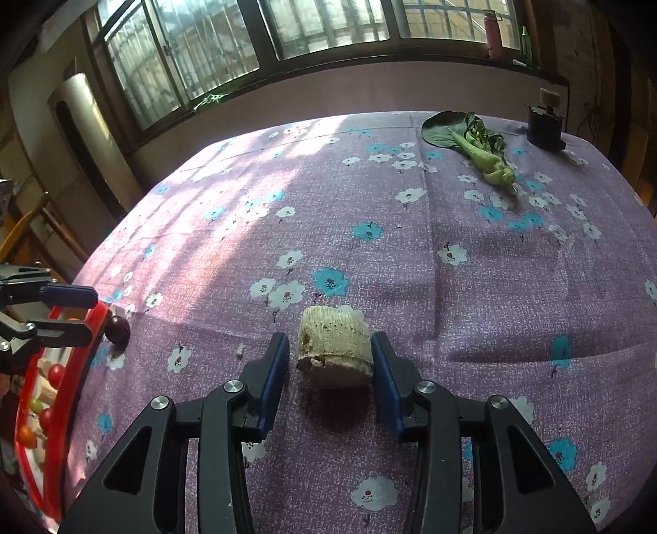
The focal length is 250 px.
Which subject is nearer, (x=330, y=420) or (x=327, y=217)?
(x=330, y=420)

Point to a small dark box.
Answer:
[544,125]

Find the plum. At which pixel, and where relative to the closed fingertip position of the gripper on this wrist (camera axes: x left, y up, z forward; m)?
(118, 329), offset (0.193, -0.014, 0.041)

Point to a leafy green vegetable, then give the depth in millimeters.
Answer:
[478,144], 213 millimeters

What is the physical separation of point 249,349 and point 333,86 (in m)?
1.097

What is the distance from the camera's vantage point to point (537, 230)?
14.6 centimetres

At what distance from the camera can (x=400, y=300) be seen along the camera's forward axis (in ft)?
0.464

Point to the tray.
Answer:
(56,374)

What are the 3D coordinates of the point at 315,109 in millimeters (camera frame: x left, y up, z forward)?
(50, 731, 954)

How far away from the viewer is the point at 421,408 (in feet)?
0.228

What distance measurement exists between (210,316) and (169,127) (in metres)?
1.651

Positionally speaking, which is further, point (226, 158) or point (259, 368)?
point (226, 158)

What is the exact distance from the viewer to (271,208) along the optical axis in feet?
0.812

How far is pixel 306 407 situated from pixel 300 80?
1.175 meters

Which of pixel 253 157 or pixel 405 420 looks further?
pixel 253 157

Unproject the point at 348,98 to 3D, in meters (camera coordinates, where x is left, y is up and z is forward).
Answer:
(-0.094, 0.741, 0.877)

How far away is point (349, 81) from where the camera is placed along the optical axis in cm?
81.6

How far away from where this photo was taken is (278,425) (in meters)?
0.109

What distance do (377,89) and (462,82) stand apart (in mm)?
359

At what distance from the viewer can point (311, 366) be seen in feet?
0.324

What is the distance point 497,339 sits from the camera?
109 mm
